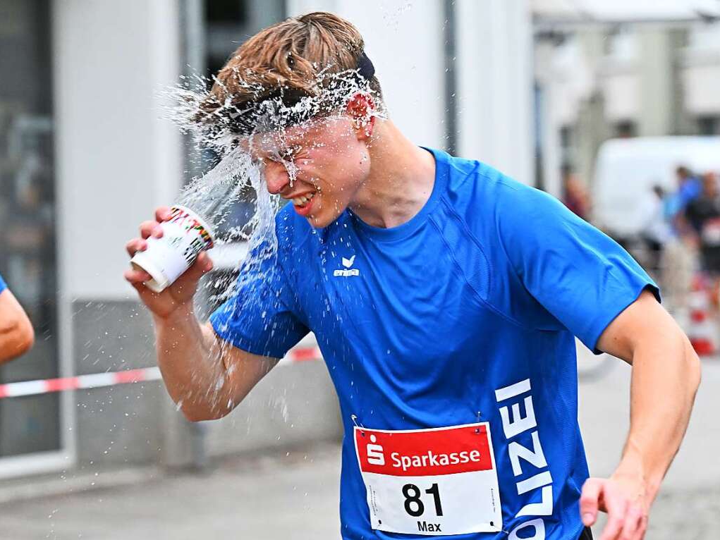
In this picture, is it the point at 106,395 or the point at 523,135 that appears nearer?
the point at 106,395

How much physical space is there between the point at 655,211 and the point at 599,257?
62.2 ft

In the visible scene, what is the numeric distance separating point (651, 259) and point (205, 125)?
18319mm

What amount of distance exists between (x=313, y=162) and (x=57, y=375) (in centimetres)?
595

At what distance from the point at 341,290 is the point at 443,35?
265 inches

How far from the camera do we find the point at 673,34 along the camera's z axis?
1616 inches

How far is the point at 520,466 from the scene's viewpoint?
2.96 meters

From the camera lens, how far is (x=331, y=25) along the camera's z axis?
2.95m

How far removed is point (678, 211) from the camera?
63.9ft

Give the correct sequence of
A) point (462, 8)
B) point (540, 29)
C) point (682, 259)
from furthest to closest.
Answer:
point (682, 259) > point (540, 29) > point (462, 8)

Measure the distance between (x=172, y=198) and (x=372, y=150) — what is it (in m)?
5.27

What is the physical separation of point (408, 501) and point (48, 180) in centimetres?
574

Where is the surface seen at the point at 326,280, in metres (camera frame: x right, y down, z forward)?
(-0.08, 0.02, 3.09)

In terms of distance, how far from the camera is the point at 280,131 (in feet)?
9.28

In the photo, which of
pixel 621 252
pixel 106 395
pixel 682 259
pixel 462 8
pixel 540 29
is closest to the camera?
pixel 621 252

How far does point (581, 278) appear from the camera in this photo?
2729mm

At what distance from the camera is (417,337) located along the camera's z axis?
2.94 metres

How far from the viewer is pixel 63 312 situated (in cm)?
836

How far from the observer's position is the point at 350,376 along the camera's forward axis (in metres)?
3.06

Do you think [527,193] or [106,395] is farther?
[106,395]

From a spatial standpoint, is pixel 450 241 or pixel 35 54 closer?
pixel 450 241

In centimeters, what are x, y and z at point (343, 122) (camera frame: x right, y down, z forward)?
(-3, -31, 289)

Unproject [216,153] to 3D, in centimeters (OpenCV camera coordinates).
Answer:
(-37, -30, 349)
